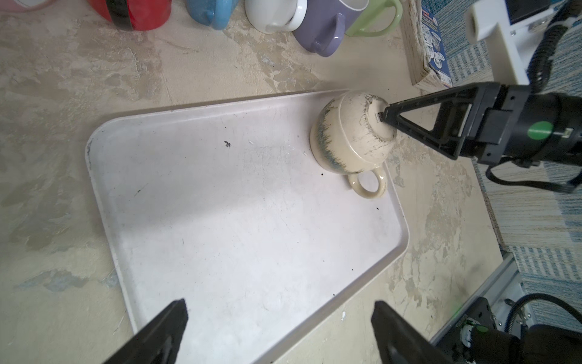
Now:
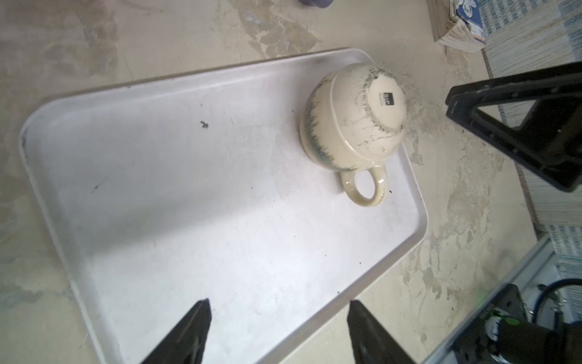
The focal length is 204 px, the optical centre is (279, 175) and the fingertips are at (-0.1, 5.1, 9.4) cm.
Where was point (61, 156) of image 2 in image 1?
[113, 163]
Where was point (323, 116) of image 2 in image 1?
[335, 135]
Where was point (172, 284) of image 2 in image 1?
[195, 279]
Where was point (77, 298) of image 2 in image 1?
[120, 284]
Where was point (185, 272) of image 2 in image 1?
[207, 269]
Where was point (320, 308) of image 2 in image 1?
[318, 307]
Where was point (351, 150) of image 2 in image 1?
[359, 158]
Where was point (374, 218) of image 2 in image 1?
[364, 230]
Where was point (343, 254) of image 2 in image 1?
[338, 261]
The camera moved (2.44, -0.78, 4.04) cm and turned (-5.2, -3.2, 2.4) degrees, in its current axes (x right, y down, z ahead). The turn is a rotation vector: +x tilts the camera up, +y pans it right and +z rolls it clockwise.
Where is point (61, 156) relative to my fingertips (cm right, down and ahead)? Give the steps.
In image 1: (113, 163)
Lens distortion: small
Corrected for the turn = (113, 163) rotated by (5.2, 3.2, -2.4) degrees = (129, 152)
Shift in x = 129 - 61 = 68 px
Pixels from centre = 129 - 279 = -150 px
Depth = (focal length * move right - pixels from centre * move ahead) / shift = (204 * 2.44 - (-150) * 4.04) / 68 = (497.76 - (-606)) / 68 = 1103.76 / 68 = 16.2 cm
Right of the camera = (x - centre x) * depth / focal length = (61 - 279) * 16.2 / 204 = -17.3 cm
Down from the camera = (y - centre y) * depth / focal length = (156 - 175) * 16.2 / 204 = -1.5 cm
From the fingertips = (right, down, depth) - fingertips = (-17.3, -1.5, 16.2) - (-0.1, 5.1, 9.4) = (-17.2, -6.6, 6.8) cm
Would closing now pinch that exact spot? no
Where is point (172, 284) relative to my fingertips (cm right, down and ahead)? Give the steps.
In image 1: (195, 279)
Lens distortion: small
Corrected for the turn = (195, 279) rotated by (5.2, 3.2, -2.4) degrees = (215, 258)
Shift in x = 215 - 172 = 43 px
Pixels from centre = 215 - 279 = -64 px
Depth = (focal length * move right - pixels from centre * move ahead) / shift = (204 * 2.44 - (-64) * 4.04) / 43 = (497.76 - (-258.56)) / 43 = 756.32 / 43 = 17.6 cm
Right of the camera ~ -9.2 cm
Down from the camera ~ 8.8 cm
From the fingertips = (right, down, depth) - fingertips = (-9.2, 8.8, 17.6) - (-0.1, 5.1, 9.4) = (-9.1, 3.7, 8.2) cm
Would closing now pinch that exact spot? no
